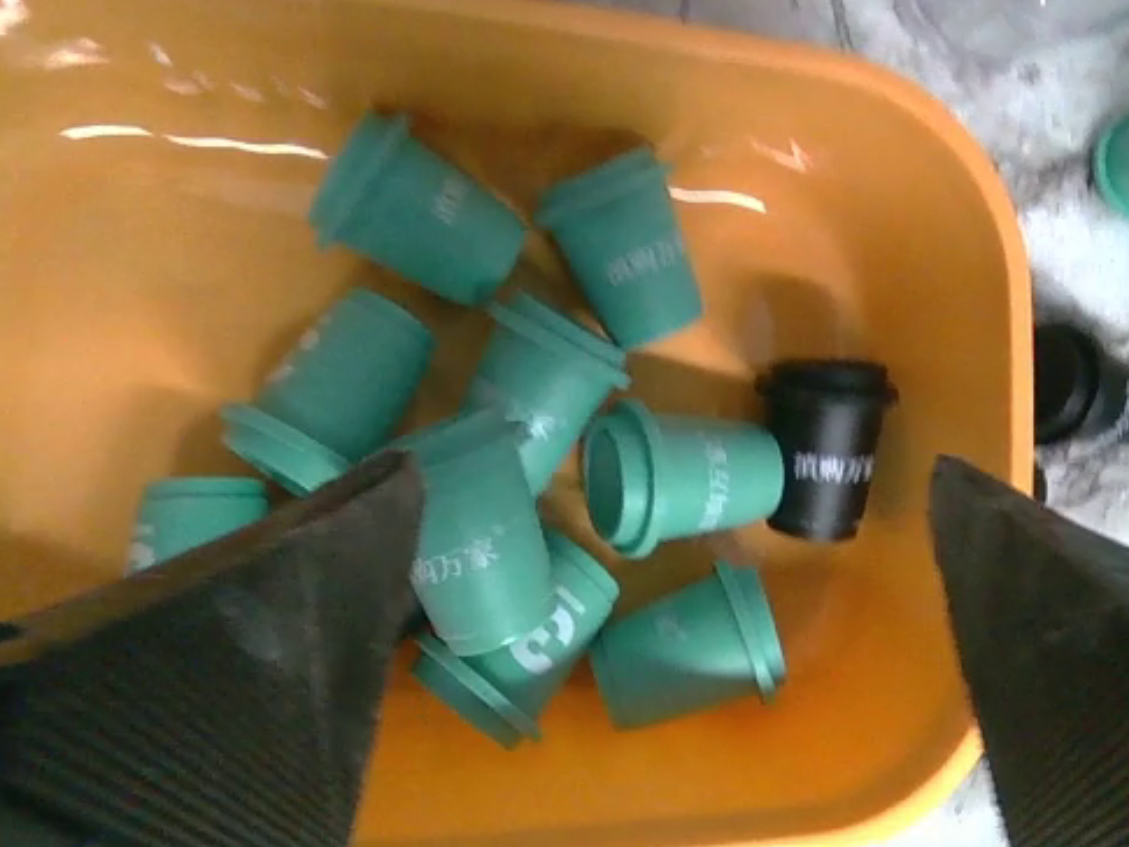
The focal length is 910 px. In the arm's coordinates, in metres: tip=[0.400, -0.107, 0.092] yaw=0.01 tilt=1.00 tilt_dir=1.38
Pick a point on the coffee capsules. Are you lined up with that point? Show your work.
Coffee capsules: at (683, 478)
Spot straight below the gripper: (572, 465)
Error right in the picture ~ 0.023 m
Error up in the picture ~ -0.002 m
Picture right, in the arm's axes = (cos(yaw), sin(yaw)) = (cos(0.01), sin(0.01)) = (1.000, 0.010)
Picture up, in the arm's axes = (-sin(yaw), cos(yaw)) = (-0.010, 1.000)
Move = error right * picture right + error up * picture up = 0.023 * (1.000, 0.010) + (-0.002) * (-0.010, 1.000) = (0.023, -0.002) m
New position = tip + move = (0.400, -0.107) + (0.023, -0.002) = (0.423, -0.109) m
Distance to move = sqrt(0.023**2 + (-0.002)**2) = 0.023 m
Lined up (within 0.02 m)? 0.023 >= 0.02, so no
